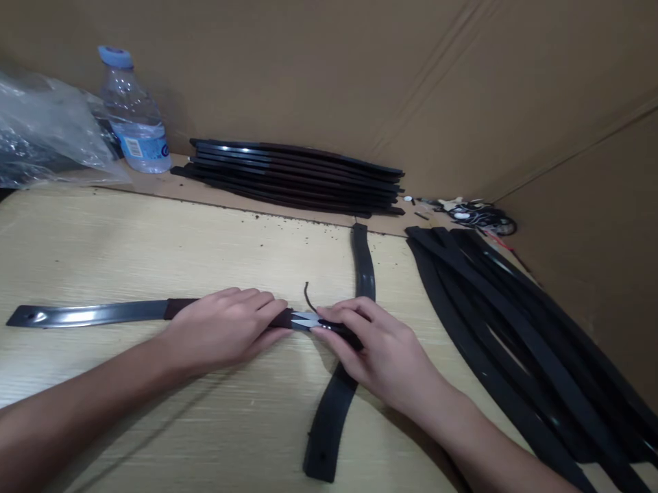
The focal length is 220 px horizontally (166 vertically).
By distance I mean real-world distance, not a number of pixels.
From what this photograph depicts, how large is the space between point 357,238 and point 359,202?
0.102 metres

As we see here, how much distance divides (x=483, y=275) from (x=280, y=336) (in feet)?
1.193

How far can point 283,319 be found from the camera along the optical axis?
236 millimetres

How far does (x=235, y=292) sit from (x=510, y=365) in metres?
0.361

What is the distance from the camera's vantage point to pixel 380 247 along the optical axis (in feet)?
1.380

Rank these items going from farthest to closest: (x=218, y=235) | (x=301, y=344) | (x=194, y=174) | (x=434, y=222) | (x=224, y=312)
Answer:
1. (x=434, y=222)
2. (x=194, y=174)
3. (x=218, y=235)
4. (x=301, y=344)
5. (x=224, y=312)

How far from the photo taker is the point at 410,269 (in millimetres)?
408

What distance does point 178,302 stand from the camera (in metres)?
0.208

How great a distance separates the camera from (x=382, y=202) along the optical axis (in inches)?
18.28

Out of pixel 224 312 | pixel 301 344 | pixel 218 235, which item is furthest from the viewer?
pixel 218 235

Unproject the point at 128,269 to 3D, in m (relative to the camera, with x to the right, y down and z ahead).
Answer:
(-0.250, 0.038, 0.226)

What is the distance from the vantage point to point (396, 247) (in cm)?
43.7

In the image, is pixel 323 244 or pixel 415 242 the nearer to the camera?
pixel 323 244

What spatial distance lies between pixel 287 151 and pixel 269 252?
0.242 m

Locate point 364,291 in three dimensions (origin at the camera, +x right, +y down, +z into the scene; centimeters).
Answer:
(4.8, 8.7, 33.2)

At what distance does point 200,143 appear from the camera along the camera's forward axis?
345 mm

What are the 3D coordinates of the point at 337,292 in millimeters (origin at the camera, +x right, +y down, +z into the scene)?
(9, 86, 317)

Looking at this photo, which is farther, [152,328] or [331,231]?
[331,231]

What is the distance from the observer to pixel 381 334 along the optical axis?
0.642ft

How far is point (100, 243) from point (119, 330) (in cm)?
15.8

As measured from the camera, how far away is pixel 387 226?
468 millimetres

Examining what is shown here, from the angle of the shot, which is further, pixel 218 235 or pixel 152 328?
pixel 218 235

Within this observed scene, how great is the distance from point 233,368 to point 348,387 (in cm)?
12.2
